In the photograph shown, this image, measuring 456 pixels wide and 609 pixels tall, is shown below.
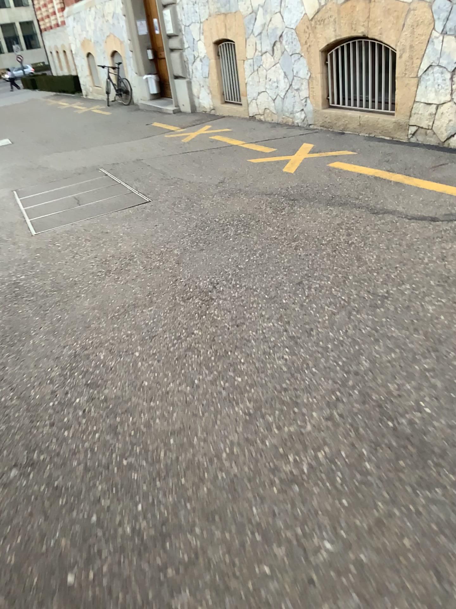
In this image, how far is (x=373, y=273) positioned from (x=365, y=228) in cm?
72

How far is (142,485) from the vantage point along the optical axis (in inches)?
70.4

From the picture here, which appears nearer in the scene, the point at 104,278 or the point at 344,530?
the point at 344,530

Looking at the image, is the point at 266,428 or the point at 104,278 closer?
the point at 266,428

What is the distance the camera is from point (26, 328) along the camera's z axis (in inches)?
121

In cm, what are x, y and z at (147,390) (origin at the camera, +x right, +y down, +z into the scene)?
(-36, 42, 228)

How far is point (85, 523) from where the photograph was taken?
1.68 meters

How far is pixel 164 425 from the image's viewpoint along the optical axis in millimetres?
2049

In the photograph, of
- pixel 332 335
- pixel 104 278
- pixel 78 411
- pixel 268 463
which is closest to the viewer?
pixel 268 463

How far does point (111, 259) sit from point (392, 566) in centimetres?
301

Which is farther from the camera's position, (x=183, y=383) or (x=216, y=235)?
(x=216, y=235)

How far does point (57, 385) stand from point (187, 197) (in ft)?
9.56

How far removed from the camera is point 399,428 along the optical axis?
181cm

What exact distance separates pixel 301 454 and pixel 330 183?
3.30 metres

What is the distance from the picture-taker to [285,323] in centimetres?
260

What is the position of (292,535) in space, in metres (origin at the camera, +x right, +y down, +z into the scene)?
(0.20, 0.71, 1.51)

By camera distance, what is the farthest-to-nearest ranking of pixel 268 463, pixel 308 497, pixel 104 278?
pixel 104 278, pixel 268 463, pixel 308 497

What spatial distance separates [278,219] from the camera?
159 inches

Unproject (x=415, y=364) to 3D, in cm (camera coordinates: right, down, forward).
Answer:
(79, 28, 212)

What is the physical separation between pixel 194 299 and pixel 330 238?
1.12m

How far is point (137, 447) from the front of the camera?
196cm

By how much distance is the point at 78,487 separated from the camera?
1829mm

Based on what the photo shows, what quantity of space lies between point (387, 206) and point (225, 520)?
9.42 feet
